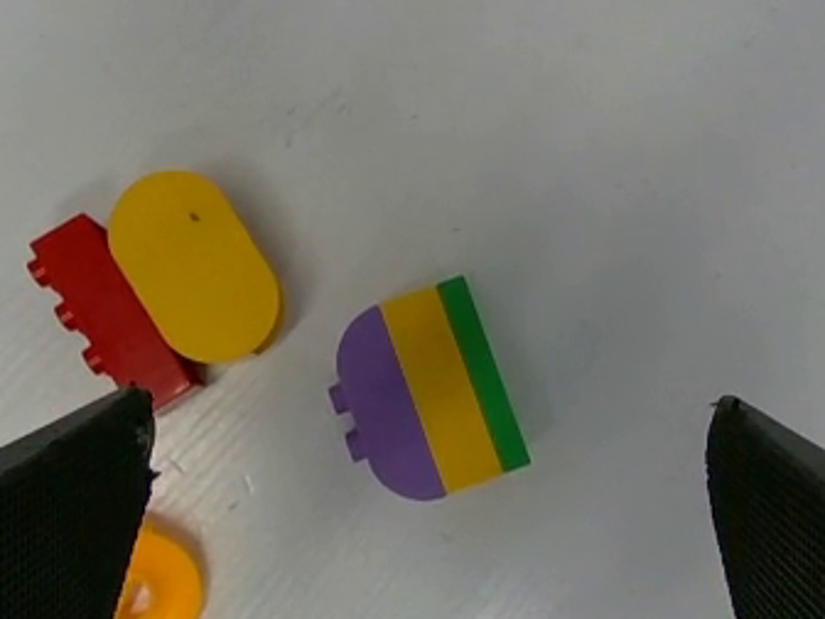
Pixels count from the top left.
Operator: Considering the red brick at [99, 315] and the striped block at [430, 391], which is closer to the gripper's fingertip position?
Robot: the striped block
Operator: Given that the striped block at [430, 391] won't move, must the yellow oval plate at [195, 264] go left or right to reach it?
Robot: right
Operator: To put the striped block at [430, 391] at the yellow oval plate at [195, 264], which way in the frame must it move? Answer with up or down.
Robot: up
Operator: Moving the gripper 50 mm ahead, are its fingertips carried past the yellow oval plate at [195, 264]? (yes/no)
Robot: no
